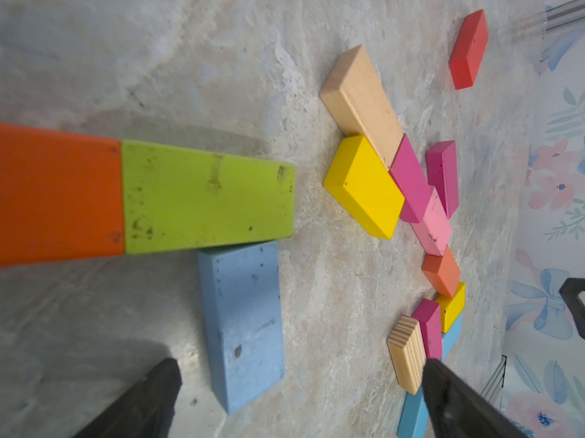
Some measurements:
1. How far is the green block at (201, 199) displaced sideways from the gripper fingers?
The sideways correction needed to align the end effector with the green block at (201, 199) is 0.031 m left.
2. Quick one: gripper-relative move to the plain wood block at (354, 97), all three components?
Reaching the plain wood block at (354, 97) means the fingers travel 0.025 m right, 0.083 m up and 0.075 m forward.
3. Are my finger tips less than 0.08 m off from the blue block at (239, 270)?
yep
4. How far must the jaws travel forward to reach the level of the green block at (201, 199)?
Depth-wise, along the approach, the green block at (201, 199) lies in front of the fingers by 0.012 m.
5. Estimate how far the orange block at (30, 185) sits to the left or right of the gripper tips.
Lining my fingers up with the orange block at (30, 185) takes a sideways move of 0.059 m left.
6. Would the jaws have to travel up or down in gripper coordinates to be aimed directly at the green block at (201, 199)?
In the tool frame, the vertical direction toward the green block at (201, 199) is up.
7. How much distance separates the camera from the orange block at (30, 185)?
Along the camera's viewing axis, the orange block at (30, 185) is 0.055 m out.
